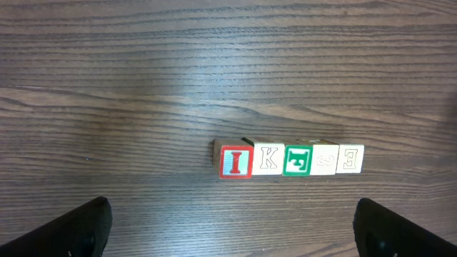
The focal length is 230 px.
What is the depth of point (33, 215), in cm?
19.5
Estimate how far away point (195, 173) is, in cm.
22.6
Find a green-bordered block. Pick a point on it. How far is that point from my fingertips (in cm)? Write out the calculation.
Where the fingertips would meet: at (227, 211), depth ≈ 9.5 cm
Green-bordered block: at (298, 153), depth ≈ 21.7 cm
Forward = object depth − fingertip depth = 21.7 − 9.5 = 12.2 cm
Right of the fingertips ≈ 6.6 cm
Down from the fingertips ≈ -1.1 cm
Distance = √(forward² + right² + down²) = √(12.2² + 6.6² + (-1.1)²) = 13.9 cm
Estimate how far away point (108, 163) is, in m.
0.205
